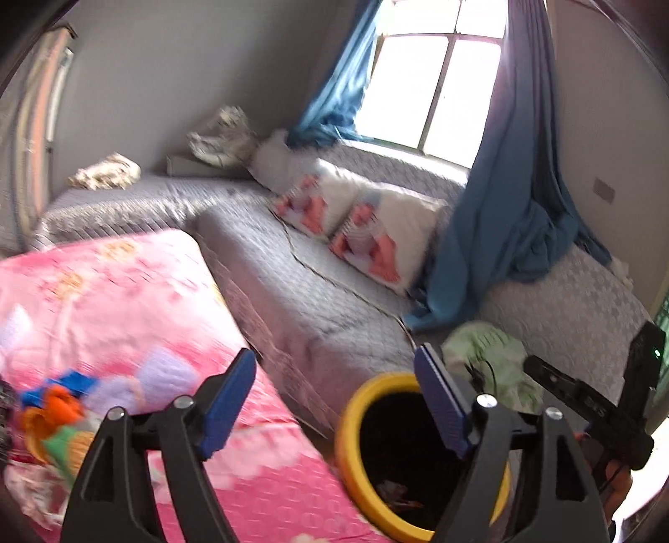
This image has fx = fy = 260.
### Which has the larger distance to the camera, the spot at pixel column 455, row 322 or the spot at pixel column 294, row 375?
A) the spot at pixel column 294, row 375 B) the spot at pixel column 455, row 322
B

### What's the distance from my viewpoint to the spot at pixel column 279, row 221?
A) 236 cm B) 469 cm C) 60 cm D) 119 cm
D

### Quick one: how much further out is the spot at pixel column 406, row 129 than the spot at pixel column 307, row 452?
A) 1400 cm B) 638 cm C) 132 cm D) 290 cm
C

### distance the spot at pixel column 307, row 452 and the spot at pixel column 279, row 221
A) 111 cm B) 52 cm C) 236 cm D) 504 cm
A

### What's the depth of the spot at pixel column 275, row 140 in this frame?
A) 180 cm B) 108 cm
A

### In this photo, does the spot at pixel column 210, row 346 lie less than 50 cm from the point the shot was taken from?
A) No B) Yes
B

